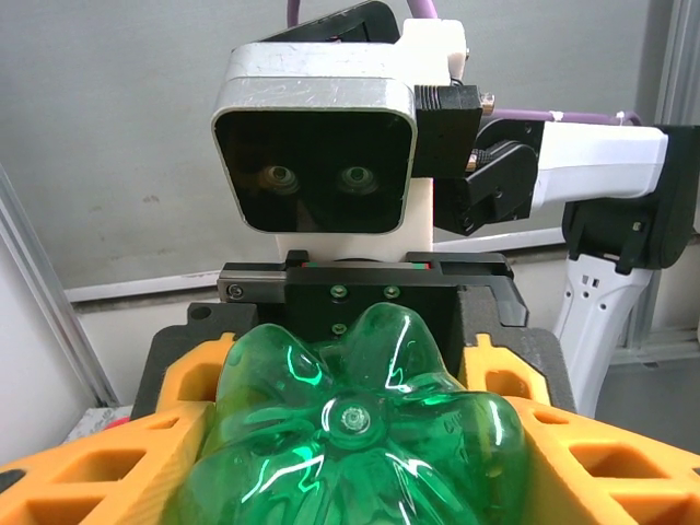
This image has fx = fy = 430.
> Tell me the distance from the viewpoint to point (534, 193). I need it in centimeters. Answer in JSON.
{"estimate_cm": 27.0}
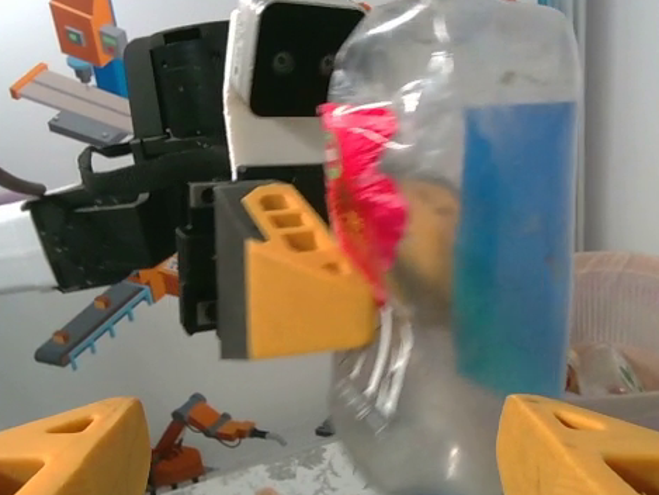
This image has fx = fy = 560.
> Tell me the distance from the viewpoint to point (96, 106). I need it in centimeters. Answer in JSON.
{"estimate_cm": 66.7}
